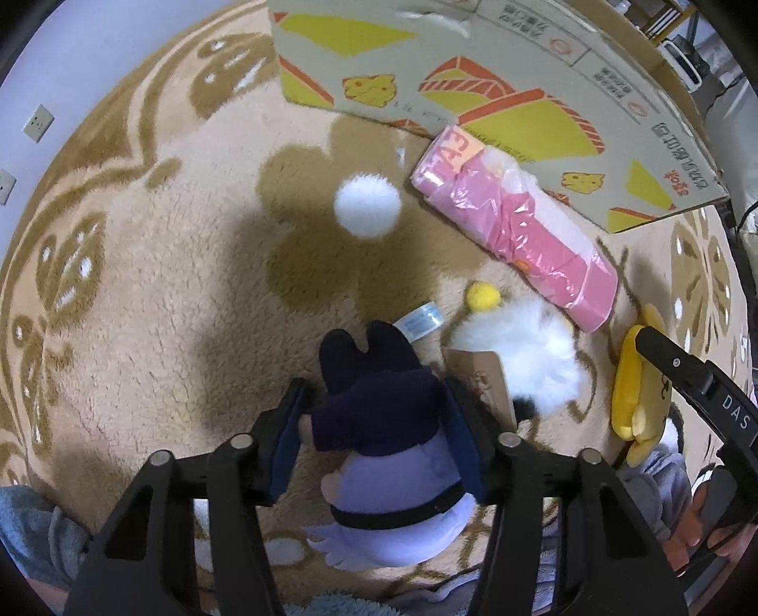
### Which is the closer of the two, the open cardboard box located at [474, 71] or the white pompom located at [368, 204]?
the open cardboard box

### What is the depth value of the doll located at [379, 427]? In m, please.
0.09 meters

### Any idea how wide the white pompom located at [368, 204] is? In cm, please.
3 centimeters

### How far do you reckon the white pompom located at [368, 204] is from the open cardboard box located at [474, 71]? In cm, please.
8 centimeters

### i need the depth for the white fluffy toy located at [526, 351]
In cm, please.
10 centimeters

